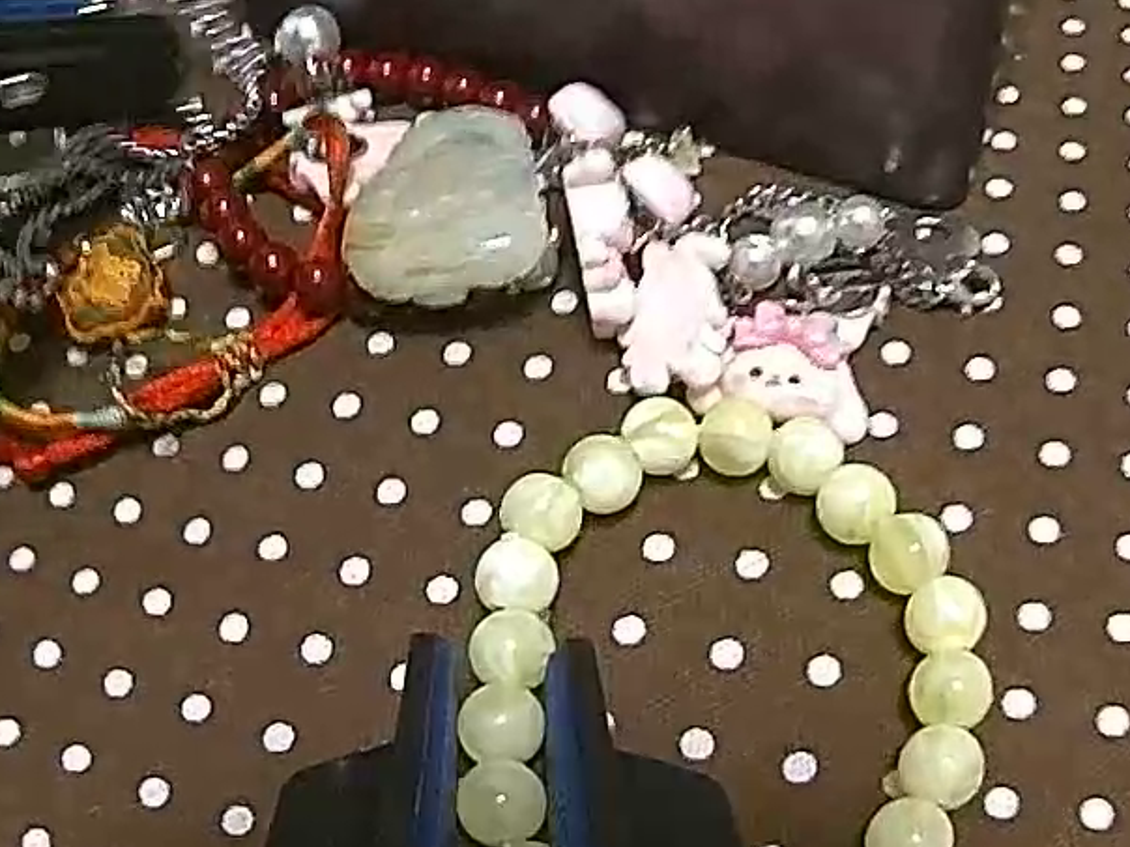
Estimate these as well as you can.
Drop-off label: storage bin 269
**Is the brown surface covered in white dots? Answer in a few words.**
Yes, it is.

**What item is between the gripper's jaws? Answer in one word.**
Bracelet

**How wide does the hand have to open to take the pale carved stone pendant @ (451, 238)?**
~1.1 in.

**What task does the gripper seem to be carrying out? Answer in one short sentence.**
It seems to be picking up or moving a pale green beaded bracelet.

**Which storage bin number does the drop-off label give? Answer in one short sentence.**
The label gives storage bin 269.

